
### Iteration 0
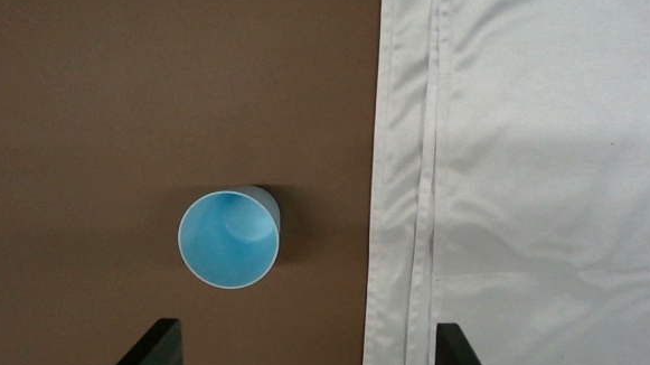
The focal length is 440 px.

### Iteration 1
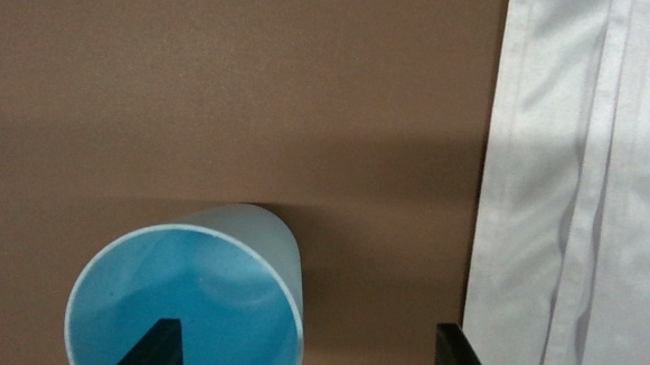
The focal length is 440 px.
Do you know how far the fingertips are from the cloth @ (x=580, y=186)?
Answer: About 14.5 cm.
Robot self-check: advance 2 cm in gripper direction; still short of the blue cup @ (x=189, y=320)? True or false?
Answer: True.
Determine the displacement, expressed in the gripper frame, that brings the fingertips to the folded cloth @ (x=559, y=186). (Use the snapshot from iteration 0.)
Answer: 21.6 cm right, 3.4 cm up and 24.1 cm forward.
